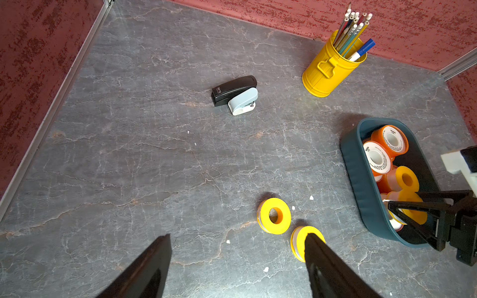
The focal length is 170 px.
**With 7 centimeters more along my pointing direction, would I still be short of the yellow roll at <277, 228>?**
yes

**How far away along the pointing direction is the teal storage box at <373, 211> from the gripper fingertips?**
around 17.4 centimeters

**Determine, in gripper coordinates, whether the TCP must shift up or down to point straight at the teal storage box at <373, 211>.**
down

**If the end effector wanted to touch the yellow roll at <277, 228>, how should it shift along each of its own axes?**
7.2 centimeters right, 16.4 centimeters down and 14.1 centimeters forward

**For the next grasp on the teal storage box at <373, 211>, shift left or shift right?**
right

